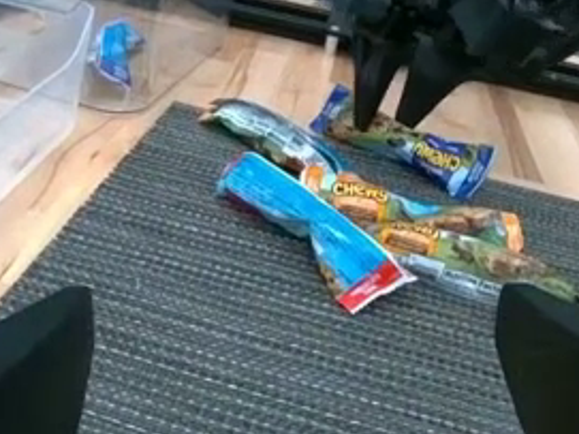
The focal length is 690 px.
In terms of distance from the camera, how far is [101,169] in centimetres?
42.9

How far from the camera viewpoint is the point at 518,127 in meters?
0.63

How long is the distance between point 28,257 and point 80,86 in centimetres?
15.0

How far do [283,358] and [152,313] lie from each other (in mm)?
65

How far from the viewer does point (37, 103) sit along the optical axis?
390 mm

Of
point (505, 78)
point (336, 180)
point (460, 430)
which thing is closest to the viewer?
point (460, 430)

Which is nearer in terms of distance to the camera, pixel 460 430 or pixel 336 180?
pixel 460 430

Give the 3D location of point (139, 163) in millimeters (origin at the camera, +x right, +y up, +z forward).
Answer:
(-98, 35, 442)

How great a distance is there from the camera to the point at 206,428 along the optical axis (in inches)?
10.97

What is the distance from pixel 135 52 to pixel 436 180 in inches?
9.01

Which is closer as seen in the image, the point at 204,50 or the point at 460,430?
the point at 460,430

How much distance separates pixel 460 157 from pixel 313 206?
15.4 cm

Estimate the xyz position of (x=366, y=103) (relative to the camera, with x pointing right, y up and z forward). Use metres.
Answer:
(0.054, 0.082, 0.502)

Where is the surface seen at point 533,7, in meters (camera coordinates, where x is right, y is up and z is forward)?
(0.145, 0.125, 0.421)

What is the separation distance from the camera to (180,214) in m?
0.40

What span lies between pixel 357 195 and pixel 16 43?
0.871ft

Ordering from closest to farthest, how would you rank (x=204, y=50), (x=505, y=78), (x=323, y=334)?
(x=323, y=334) → (x=204, y=50) → (x=505, y=78)

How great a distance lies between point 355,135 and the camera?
51.9 centimetres

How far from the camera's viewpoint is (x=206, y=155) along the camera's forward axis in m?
0.47

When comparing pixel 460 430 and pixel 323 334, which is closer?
pixel 460 430

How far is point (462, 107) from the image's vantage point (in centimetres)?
64.5

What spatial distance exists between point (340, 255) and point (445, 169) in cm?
15.6

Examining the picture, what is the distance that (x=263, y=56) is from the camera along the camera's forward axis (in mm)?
662
